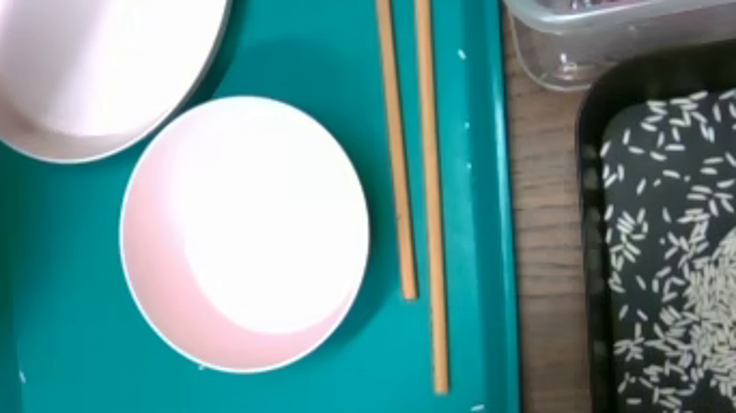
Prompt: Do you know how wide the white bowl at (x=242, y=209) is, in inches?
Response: Somewhere near 4.5 inches.

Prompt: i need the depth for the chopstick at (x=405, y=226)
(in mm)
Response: It's 319 millimetres away.

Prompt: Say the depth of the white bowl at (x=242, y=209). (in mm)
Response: Around 346 millimetres.

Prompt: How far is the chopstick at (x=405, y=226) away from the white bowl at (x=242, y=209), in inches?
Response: roughly 3.2 inches

